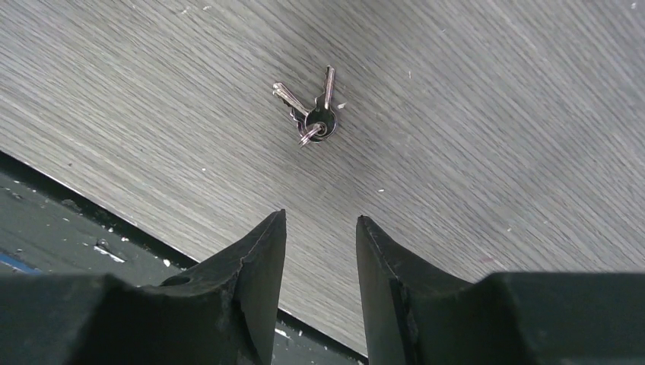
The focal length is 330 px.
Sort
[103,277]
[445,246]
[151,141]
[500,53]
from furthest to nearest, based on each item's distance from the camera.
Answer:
[445,246] → [151,141] → [500,53] → [103,277]

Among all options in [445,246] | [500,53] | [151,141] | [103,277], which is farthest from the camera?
[445,246]

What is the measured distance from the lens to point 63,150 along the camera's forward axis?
168mm

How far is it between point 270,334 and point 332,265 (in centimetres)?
8.9

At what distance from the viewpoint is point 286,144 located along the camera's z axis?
0.534 ft

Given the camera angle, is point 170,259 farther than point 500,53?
Yes

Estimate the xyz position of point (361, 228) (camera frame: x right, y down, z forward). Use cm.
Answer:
(1.4, 1.7, 12.2)

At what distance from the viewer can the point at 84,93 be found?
15.4 centimetres

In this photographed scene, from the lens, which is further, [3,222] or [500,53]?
[3,222]

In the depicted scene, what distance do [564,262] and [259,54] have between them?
204mm

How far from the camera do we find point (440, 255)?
192mm

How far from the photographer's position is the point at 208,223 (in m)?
0.19

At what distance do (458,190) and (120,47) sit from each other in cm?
17.5

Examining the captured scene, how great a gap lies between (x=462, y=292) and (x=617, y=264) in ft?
0.71

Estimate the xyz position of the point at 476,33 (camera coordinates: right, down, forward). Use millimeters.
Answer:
(64, -63, 137)

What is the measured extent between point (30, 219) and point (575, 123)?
0.29 meters

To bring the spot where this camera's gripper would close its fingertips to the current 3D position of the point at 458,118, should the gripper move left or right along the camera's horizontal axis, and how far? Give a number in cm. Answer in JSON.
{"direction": "right", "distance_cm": 6.6}

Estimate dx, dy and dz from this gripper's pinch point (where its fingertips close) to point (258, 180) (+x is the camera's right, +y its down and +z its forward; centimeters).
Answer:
(-3.1, -1.8, 2.3)

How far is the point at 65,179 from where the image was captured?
176mm

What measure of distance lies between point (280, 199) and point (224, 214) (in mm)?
33

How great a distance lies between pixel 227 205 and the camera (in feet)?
0.59

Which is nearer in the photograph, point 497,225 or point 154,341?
point 154,341

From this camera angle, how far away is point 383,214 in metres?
0.18

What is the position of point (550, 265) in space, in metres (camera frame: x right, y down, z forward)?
(0.134, 0.048, 0.193)

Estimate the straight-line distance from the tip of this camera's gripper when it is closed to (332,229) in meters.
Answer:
0.04

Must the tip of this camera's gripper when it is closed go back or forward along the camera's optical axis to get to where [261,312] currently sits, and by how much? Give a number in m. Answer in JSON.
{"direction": "back", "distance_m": 0.056}

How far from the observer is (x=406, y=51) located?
14.1 centimetres
